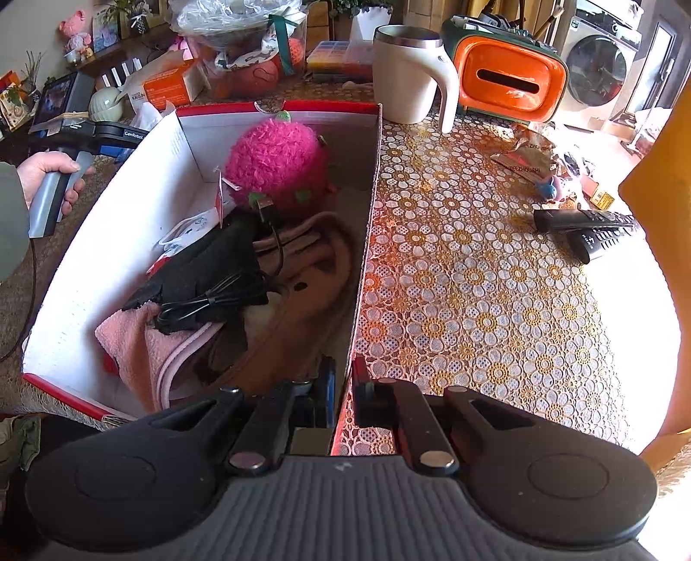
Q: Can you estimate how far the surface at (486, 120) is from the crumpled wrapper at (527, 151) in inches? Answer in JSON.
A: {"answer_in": 4.7}
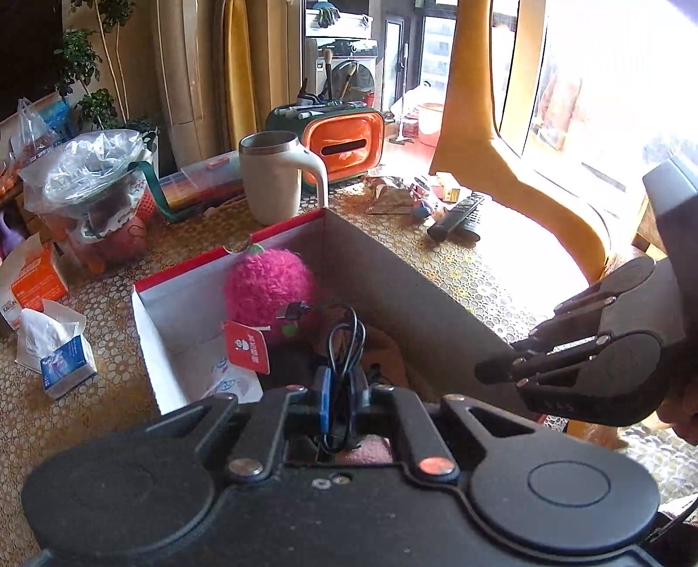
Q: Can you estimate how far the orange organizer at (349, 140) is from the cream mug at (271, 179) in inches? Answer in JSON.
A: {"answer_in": 7.6}
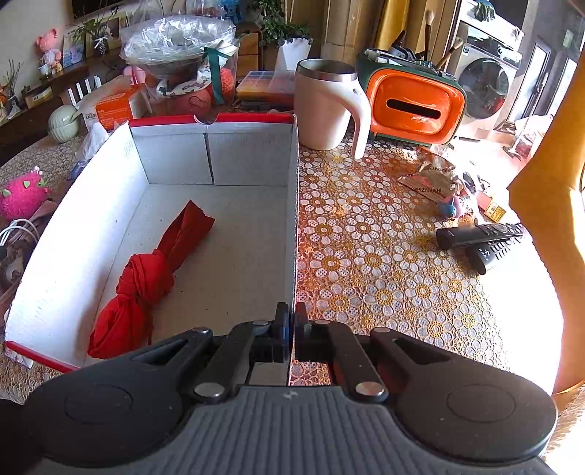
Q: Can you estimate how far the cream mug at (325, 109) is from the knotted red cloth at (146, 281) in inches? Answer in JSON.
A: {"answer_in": 12.3}
